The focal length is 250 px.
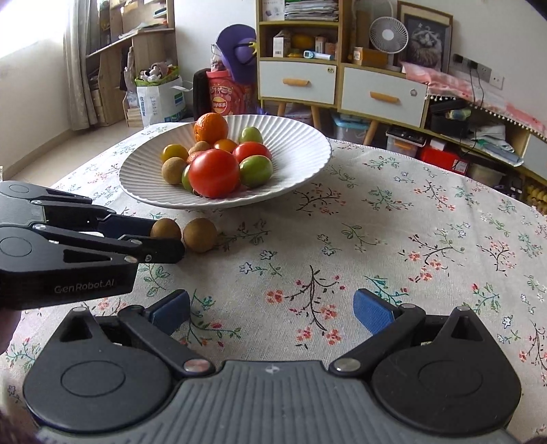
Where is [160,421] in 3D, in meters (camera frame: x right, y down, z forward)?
(-0.021, 0.036, 0.035)

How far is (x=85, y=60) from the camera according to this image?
4.223 feet

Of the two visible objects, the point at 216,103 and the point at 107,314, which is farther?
the point at 216,103

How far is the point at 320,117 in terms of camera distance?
3.651 ft

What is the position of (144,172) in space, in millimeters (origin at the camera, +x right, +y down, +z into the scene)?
(-126, -59, 226)

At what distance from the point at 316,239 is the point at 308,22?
1.064 meters

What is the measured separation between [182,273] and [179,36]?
1830 millimetres

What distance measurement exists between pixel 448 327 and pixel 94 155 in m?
1.722

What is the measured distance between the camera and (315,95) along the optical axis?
0.996m

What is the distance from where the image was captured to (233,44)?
1.006 metres

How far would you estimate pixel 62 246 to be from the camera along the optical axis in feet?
0.287

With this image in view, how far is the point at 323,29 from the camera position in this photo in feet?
2.969

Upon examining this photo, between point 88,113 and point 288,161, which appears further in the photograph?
point 88,113

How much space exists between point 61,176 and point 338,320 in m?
1.598

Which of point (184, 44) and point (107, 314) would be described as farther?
point (184, 44)

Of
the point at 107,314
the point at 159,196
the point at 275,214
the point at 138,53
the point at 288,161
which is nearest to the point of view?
the point at 107,314

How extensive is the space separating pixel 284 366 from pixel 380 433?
2.9 centimetres

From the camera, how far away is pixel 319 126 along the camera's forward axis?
3.707 ft

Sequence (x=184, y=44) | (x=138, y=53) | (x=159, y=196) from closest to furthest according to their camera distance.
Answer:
(x=159, y=196), (x=138, y=53), (x=184, y=44)

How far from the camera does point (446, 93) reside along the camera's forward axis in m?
0.722

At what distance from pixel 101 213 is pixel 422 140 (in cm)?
115.6

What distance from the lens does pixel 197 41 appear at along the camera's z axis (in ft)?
4.104

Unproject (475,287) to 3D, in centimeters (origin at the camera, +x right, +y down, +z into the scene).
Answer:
(16.3, 4.4, 15.1)
